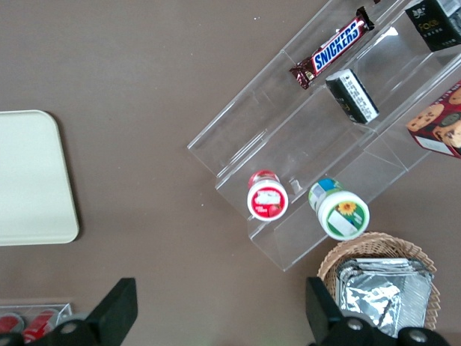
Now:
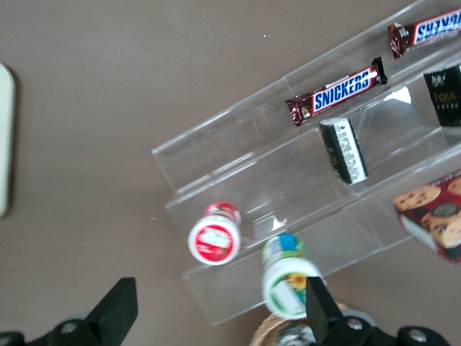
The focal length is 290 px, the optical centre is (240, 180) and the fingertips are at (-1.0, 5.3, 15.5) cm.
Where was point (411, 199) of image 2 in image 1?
[421, 120]
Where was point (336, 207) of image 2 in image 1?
[358, 147]
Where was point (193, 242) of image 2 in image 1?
[251, 206]
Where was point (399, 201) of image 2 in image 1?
[410, 124]
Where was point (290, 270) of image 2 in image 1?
[337, 202]
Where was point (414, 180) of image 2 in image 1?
[420, 105]
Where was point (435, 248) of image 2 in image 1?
[450, 151]
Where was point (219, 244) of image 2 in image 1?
[272, 202]
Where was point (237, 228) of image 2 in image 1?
[282, 185]
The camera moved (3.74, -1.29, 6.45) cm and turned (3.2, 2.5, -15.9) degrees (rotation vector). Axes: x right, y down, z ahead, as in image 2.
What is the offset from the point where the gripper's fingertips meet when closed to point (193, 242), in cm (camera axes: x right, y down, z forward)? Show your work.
Same point in image 1: (251, 206)
Lens distortion: small
Corrected for the turn = (251, 206) rotated by (-3.2, -2.5, 15.9) degrees = (229, 223)
Disparity in x = 229 − 193 = 36 px
Pixels from centre = 229 − 240 = -11 px
Depth = (focal length × move right − pixels from centre × move ahead) ÷ disparity = (290 × 3.74 − (-11) × 6.45) ÷ 36 = (1084.6 − (-70.95)) ÷ 36 = 1155.55 ÷ 36 = 32.1 cm
Right of the camera = (x − centre x) × depth ÷ focal length = (193 − 240) × 32.1 ÷ 290 = -5.2 cm
Down from the camera = (y − centre y) × depth ÷ focal length = (242 − 180) × 32.1 ÷ 290 = 6.9 cm
Offset = (right, down, depth) − fingertips = (-5.2, 6.9, 32.1) − (-1.0, 5.3, 15.5) = (-4.2, 1.6, 16.6) cm
Between the fingers? no
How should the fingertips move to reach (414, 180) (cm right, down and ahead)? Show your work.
Same point in image 1: (420, 105)
Lens distortion: small
Corrected for the turn = (420, 105) rotated by (-3.2, -2.5, 15.9) degrees = (413, 172)
Disparity in y = 172 − 180 = -8 px, too small to triangulate
Depth ≈ 32.0 cm
Right of the camera ≈ 19.5 cm
Down from the camera ≈ 0.1 cm
Offset = (right, down, depth) − fingertips = (19.5, 0.1, 32.0) − (-1.0, 5.3, 15.5) = (20.5, -5.2, 16.5) cm
Between the fingers? no
